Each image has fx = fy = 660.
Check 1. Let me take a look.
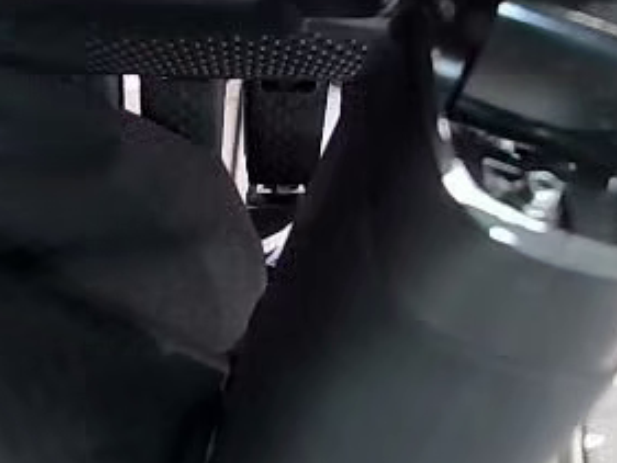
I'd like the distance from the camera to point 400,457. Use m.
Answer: 0.084
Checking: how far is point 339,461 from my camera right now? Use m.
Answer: 0.087
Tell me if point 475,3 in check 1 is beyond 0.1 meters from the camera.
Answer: No.
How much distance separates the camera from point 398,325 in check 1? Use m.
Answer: 0.073
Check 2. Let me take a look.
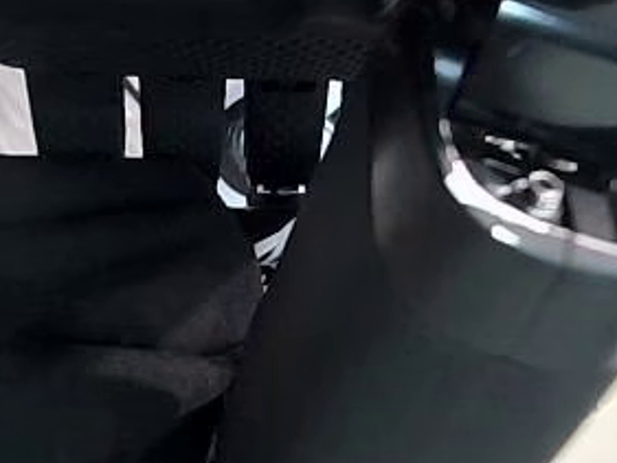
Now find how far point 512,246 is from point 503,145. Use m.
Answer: 0.018
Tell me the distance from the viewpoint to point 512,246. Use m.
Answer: 0.073
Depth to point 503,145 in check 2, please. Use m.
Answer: 0.085
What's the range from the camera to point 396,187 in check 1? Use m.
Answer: 0.070
